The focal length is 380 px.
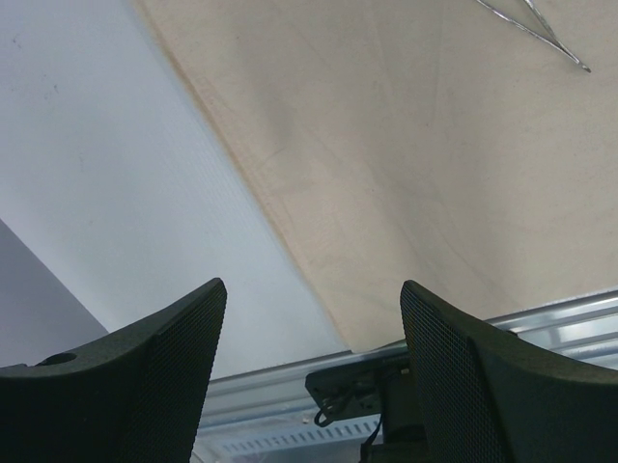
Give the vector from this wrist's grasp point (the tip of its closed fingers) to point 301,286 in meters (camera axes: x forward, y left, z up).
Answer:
(0.163, 0.010, -0.023)

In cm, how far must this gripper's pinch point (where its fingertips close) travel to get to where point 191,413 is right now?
6.3

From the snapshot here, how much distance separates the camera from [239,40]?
0.704 ft

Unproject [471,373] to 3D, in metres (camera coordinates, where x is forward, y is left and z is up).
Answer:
(0.080, -0.033, -0.030)

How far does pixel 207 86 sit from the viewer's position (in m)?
0.230

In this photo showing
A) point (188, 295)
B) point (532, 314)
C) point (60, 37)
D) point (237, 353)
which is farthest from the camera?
point (237, 353)

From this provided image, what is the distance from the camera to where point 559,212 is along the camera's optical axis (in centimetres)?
25.6

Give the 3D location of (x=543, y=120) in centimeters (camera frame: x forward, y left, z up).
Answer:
(22.4, -13.7, 6.9)

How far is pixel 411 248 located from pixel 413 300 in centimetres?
16.1

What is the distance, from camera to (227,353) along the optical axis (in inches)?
14.51

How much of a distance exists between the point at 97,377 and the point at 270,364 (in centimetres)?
32.8

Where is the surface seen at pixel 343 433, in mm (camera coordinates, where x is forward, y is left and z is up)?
(417, -31, -222)

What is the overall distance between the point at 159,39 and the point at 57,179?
139mm

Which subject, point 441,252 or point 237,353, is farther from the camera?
point 237,353

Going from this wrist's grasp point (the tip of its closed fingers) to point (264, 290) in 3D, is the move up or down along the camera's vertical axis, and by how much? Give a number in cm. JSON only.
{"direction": "down", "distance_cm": 2.7}

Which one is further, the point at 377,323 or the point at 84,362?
the point at 377,323

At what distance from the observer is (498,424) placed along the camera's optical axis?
69 millimetres

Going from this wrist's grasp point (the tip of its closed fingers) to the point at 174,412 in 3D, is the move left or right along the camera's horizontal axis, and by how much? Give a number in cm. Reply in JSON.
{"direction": "left", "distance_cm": 3.4}

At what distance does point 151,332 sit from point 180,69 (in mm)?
189

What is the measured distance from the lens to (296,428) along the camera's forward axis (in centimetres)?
41.7

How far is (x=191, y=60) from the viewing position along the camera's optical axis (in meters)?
0.223

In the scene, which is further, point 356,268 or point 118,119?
point 356,268

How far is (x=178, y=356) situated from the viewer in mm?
95

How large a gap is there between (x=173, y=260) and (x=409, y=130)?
8.27 inches

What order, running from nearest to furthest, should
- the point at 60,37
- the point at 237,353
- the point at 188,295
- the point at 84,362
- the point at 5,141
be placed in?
1. the point at 84,362
2. the point at 188,295
3. the point at 60,37
4. the point at 5,141
5. the point at 237,353

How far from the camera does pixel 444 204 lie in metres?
0.260

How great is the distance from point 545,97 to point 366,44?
0.109 m
